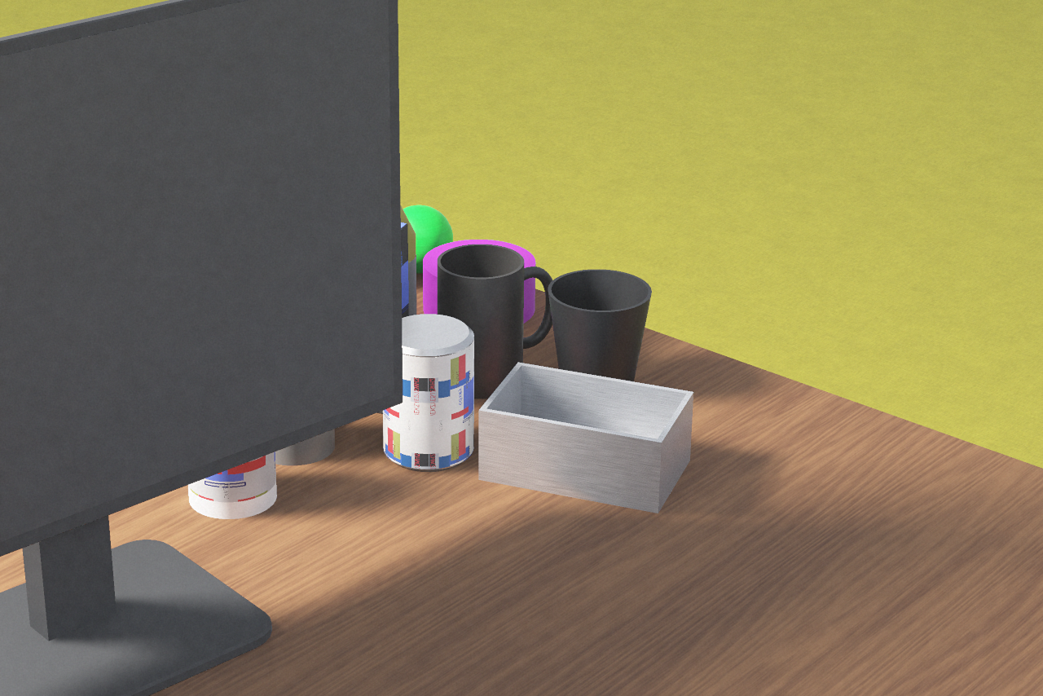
Range to pixel (924,562)?
1. 0.68 meters
2. 1.65 meters
3. 1.06 meters
2
How far is the cup @ (599,321) from where the picture was taken?
1. 1.83 meters
2. 1.27 meters
1
The can @ (433,396) from the bin @ (582,448), distance?
1. 0.13 meters
2. 0.23 meters
1
Estimate the camera's range to the mug @ (490,306).
1. 3.78 meters
2. 7.75 meters
3. 1.85 meters
4. 0.90 meters
3
So is the can @ (433,396) further from the camera than 4 meters, would you say?
1. No
2. Yes
1
Is pixel (745,260) nearer to the point the photo was taken from than the bin @ (582,448)?
1. No
2. Yes
1
Can you tell me whether pixel (210,294) or pixel (874,258) is closer to the camera?
1. pixel (874,258)
2. pixel (210,294)
2
Tell me the distance from the viewpoint to pixel (636,149).
1. 3.41 meters
2. 11.08 meters
3. 7.48 meters
4. 5.05 meters
4
